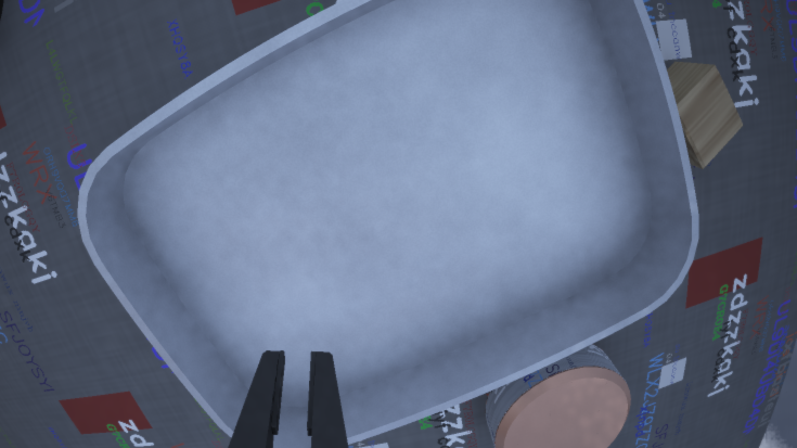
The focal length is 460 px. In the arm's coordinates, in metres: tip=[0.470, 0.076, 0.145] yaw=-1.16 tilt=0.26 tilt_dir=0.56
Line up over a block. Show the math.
Block: pixel (703, 110)
Where the gripper would land: (324, 221)
Gap right in the picture ≈ 0.169 m
Gap up in the picture ≈ 0.072 m
Picture right, in the arm's axes = (cos(yaw), sin(yaw)) = (cos(-1.16), sin(-1.16)) = (0.399, -0.917)
Picture up, in the arm's axes = (-sin(yaw), cos(yaw)) = (0.917, 0.399)
Move = gap right × picture right + gap up × picture up = 0.169 × (0.399, -0.917) + 0.072 × (0.917, 0.399) = (0.133, -0.126) m
New position = tip + move = (0.470, 0.076) + (0.133, -0.126) = (0.603, -0.050) m
Distance to move = √(0.133² + (-0.126)²) = 0.183 m
Lined up to begin with (within 0.02 m)? 0.183 ≥ 0.02, so no
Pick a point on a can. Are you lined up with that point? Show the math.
Can: pixel (558, 414)
Where the gripper would land: (324, 221)
Gap right in the picture ≈ 0.127 m
Gap up in the picture ≈ -0.092 m
Picture right, in the arm's axes = (cos(yaw), sin(yaw)) = (cos(-1.16), sin(-1.16)) = (0.399, -0.917)
Picture up, in the arm's axes = (-sin(yaw), cos(yaw)) = (0.917, 0.399)
Move = gap right × picture right + gap up × picture up = 0.127 × (0.399, -0.917) + (-0.092) × (0.917, 0.399) = (-0.034, -0.153) m
New position = tip + move = (0.470, 0.076) + (-0.034, -0.153) = (0.436, -0.077) m
Distance to move = √((-0.034)² + (-0.153)²) = 0.157 m
Lined up (within 0.02 m)? 0.157 ≥ 0.02, so no
